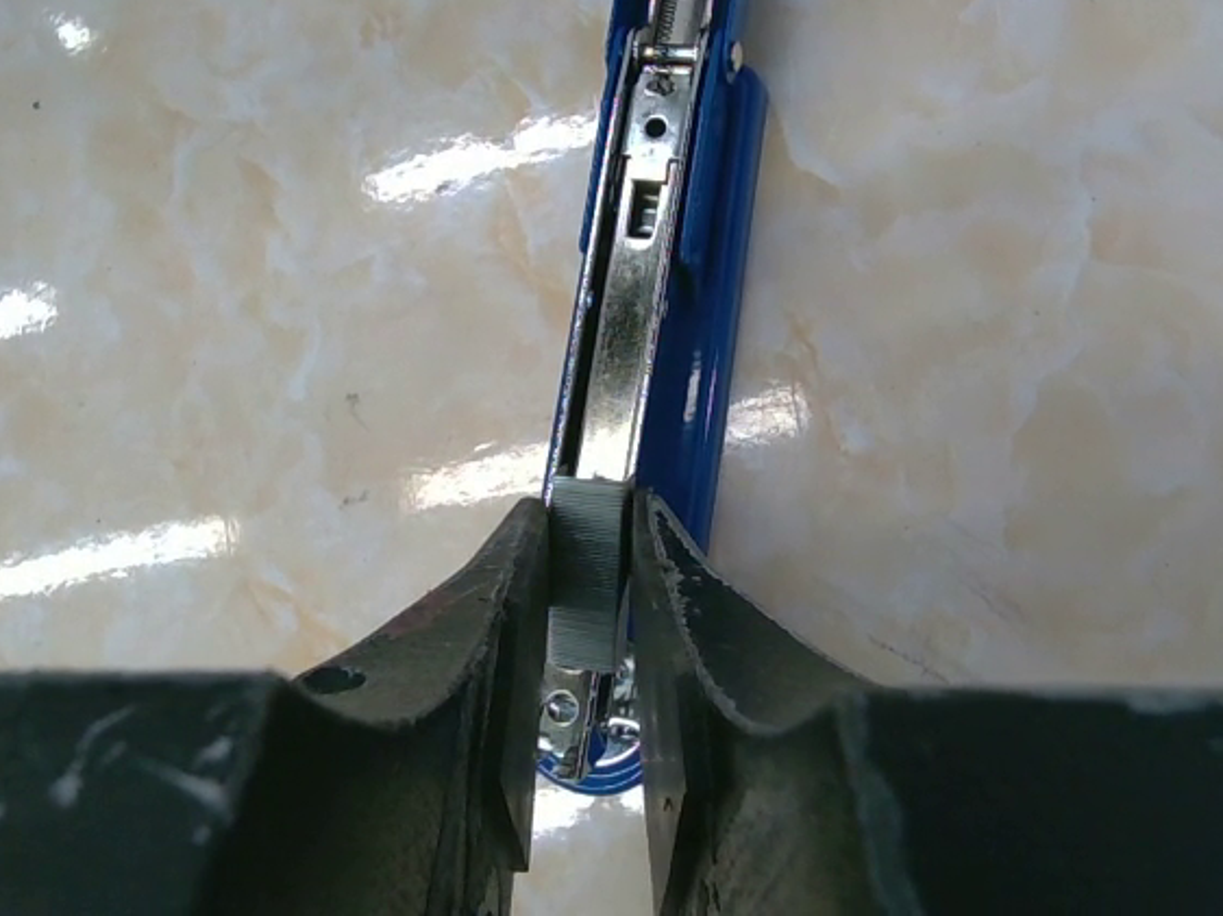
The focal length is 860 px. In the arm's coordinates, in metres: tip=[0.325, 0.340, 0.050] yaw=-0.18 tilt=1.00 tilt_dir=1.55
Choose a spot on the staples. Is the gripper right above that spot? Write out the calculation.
Staples: pixel (586, 601)
Going straight down, the gripper lands at: (592, 516)
Error right in the picture: about -0.001 m
Error up in the picture: about -0.014 m
Picture right, in the arm's axes = (cos(yaw), sin(yaw)) = (cos(-0.18), sin(-0.18)) = (0.984, -0.179)
Picture up, in the arm's axes = (-sin(yaw), cos(yaw)) = (0.179, 0.984)
Move = error right * picture right + error up * picture up = -0.001 * (0.984, -0.179) + (-0.014) * (0.179, 0.984) = (-0.003, -0.014) m
New position = tip + move = (0.325, 0.340) + (-0.003, -0.014) = (0.322, 0.326) m
Length of the move = sqrt((-0.003)^2 + (-0.014)^2) = 0.014 m
Lined up (within 0.02 m)? 0.014 < 0.02, so yes
